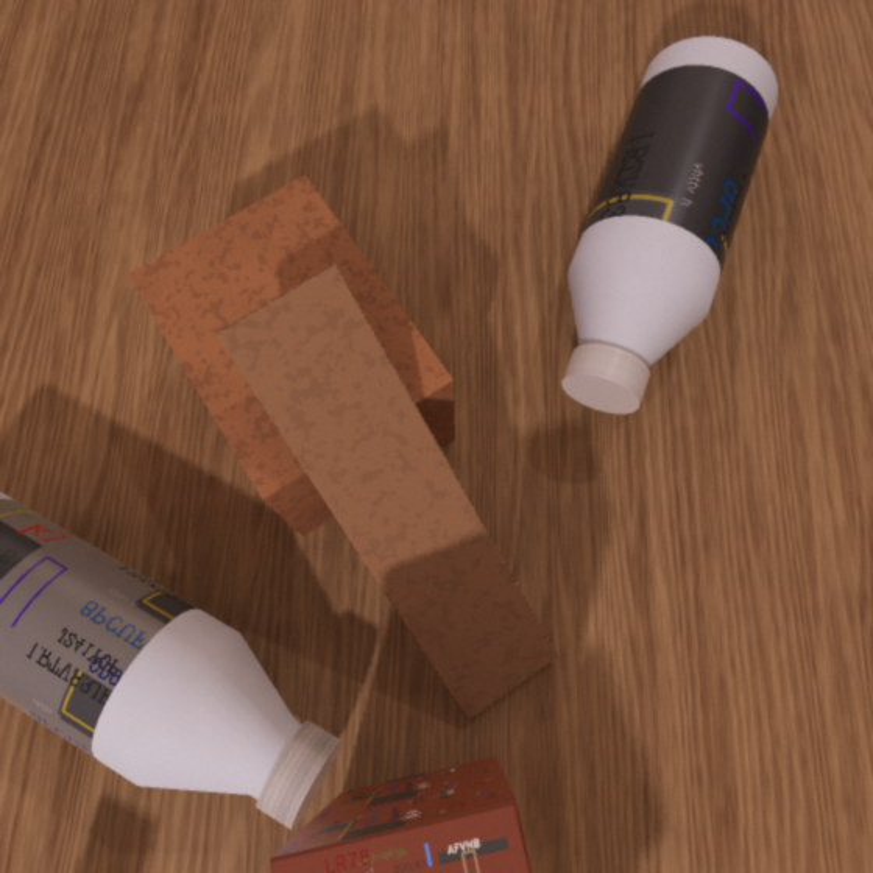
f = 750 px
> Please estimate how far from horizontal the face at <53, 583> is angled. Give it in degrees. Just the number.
30
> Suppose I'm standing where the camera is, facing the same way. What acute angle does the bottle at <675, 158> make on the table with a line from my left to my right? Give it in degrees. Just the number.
68
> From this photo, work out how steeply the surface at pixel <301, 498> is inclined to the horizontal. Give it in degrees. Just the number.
90
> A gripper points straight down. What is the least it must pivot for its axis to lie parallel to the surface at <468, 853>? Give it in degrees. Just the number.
90
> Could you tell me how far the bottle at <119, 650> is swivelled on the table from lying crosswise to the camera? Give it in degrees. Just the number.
29
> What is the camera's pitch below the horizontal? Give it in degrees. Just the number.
72
